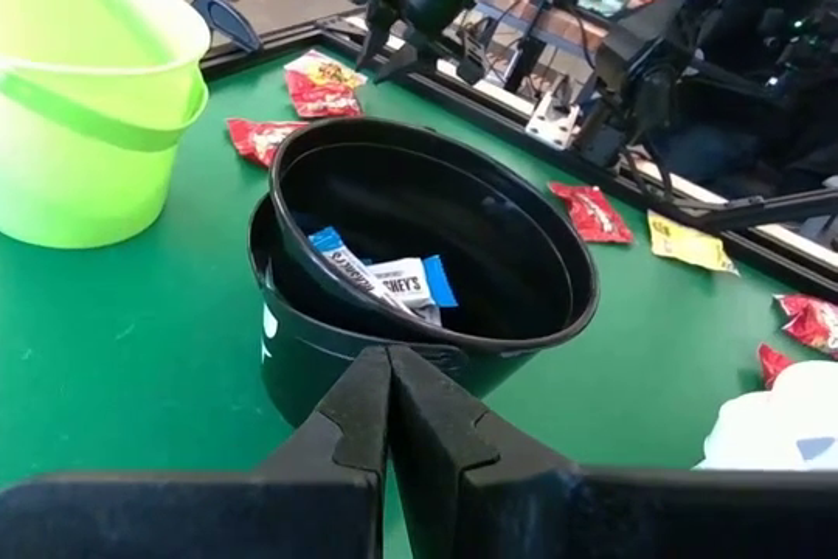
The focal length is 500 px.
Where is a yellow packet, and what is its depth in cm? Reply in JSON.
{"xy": [680, 243], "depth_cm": 51.4}
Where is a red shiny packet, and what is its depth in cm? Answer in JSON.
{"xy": [598, 222], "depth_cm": 49.0}
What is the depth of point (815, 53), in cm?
141.8
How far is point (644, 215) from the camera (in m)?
0.55
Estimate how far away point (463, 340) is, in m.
0.16
